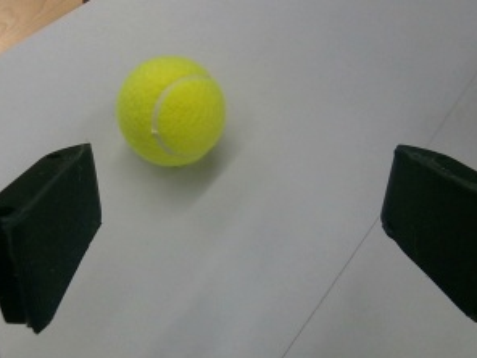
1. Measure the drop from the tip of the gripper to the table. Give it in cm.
about 11.4 cm
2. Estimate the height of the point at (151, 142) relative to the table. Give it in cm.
about 4.1 cm
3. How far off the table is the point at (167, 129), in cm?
about 5.1 cm
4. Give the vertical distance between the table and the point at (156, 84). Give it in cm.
about 6.3 cm
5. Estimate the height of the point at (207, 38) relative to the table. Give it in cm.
about 0.0 cm
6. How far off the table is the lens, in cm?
about 20.8 cm
